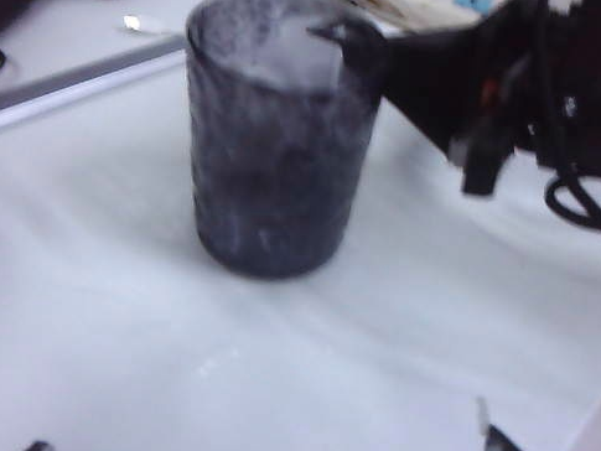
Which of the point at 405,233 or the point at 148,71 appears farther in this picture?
the point at 148,71

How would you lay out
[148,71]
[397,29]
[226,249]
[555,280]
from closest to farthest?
[226,249]
[555,280]
[148,71]
[397,29]

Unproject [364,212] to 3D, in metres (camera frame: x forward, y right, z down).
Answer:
(0.300, 0.035, -0.007)

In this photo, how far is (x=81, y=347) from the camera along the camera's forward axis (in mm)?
225

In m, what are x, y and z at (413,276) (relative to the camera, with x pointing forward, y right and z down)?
(0.273, 0.055, 0.025)

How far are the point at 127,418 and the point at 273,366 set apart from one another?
5.8 cm

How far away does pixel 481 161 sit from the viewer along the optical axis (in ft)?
0.667

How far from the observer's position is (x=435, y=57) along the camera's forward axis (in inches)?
9.07

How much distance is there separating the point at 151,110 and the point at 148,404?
18.5cm

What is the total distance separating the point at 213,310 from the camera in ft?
0.802

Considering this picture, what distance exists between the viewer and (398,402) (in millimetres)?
226

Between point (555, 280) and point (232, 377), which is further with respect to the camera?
point (555, 280)

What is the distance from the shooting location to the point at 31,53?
356 mm

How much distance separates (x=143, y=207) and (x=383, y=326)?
130 millimetres

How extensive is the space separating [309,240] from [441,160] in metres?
0.134

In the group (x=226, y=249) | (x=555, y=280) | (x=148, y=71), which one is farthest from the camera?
(x=148, y=71)

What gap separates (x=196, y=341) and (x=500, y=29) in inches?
6.73

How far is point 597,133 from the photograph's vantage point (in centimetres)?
20.8

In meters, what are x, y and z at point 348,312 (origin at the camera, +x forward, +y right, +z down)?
(0.253, 0.022, 0.039)

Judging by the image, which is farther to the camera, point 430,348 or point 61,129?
point 61,129

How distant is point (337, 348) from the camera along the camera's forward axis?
239 mm

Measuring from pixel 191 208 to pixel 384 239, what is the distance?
9.9 centimetres

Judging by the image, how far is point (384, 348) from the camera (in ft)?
0.794
